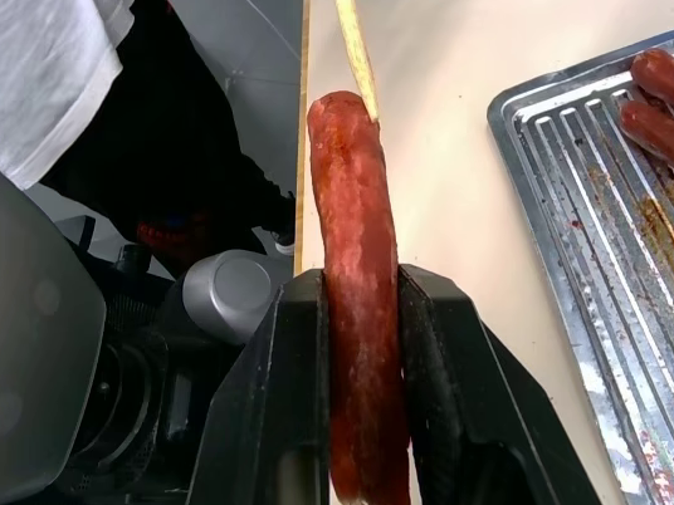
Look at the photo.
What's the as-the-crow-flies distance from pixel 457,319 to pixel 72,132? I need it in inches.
The distance is about 22.4 in.
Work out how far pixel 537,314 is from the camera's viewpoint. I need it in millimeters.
It's roughly 226 mm from the lens.
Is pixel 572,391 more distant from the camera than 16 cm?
Yes.
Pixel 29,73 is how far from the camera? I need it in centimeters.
About 49.1 cm from the camera.
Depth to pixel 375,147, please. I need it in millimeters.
I'd say 99 mm.
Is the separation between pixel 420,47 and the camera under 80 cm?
Yes.
